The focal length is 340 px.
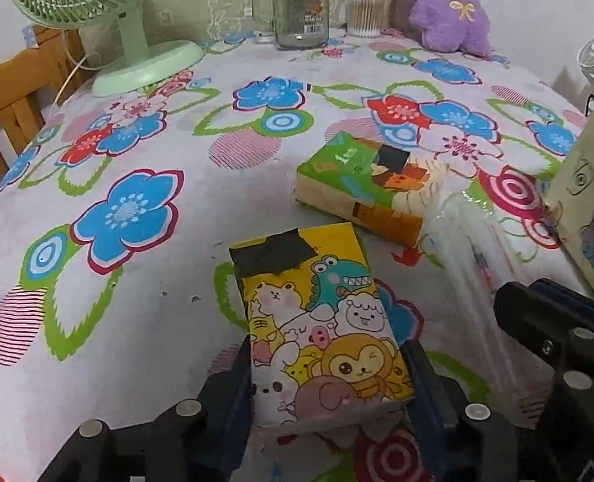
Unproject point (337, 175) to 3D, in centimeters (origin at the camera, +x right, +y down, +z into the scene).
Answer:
(2.1, -3.5, 17.8)

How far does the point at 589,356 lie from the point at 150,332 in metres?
0.17

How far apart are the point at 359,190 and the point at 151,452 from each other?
14.6 cm

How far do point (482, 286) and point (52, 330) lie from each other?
0.732 feet

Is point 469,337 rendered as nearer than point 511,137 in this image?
Yes

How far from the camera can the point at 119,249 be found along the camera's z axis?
0.18 m

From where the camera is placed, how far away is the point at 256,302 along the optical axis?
0.11m

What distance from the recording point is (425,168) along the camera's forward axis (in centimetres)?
18.0

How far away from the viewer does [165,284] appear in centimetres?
16.6

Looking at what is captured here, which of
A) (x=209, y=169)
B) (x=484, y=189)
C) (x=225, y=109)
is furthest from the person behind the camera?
(x=225, y=109)

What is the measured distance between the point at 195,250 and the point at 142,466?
0.420 feet

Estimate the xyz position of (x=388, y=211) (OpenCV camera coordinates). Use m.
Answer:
(0.044, -0.014, 0.160)

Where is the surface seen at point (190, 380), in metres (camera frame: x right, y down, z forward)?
(-0.046, 0.058, 0.131)

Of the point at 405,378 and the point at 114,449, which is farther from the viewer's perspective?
the point at 405,378

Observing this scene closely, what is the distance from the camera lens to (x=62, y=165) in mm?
269

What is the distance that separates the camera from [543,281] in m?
0.11

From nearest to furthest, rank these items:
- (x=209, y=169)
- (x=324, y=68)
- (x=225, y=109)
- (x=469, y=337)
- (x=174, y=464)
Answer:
(x=174, y=464) → (x=469, y=337) → (x=209, y=169) → (x=225, y=109) → (x=324, y=68)

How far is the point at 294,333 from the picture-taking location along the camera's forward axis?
0.10 m

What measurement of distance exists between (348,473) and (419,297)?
0.09m

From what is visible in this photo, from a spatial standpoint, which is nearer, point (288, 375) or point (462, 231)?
point (288, 375)

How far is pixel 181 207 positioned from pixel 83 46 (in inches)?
20.91

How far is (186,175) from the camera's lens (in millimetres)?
227

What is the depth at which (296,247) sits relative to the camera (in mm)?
129
